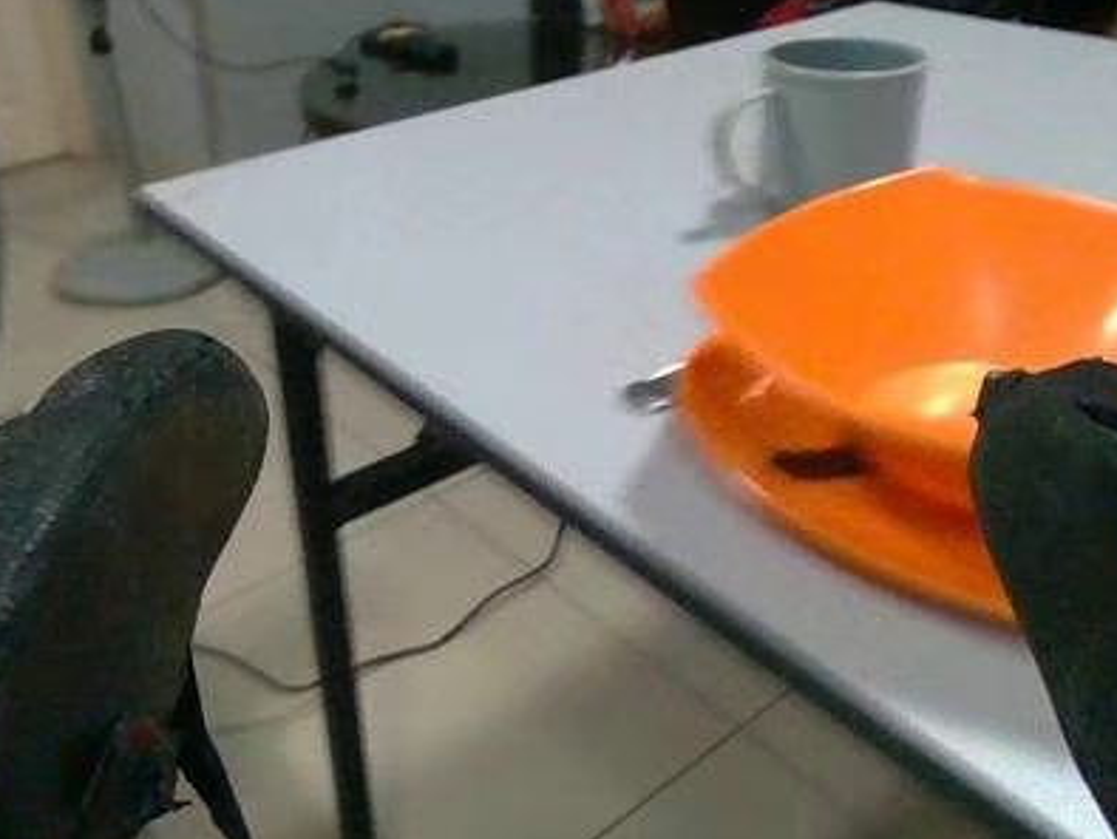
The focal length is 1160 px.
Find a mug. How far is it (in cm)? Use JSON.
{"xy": [837, 97], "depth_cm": 53.5}
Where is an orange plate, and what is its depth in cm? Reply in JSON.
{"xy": [894, 537], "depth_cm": 33.4}
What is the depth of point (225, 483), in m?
0.093
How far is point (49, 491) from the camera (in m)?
0.070
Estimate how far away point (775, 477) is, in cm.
35.2
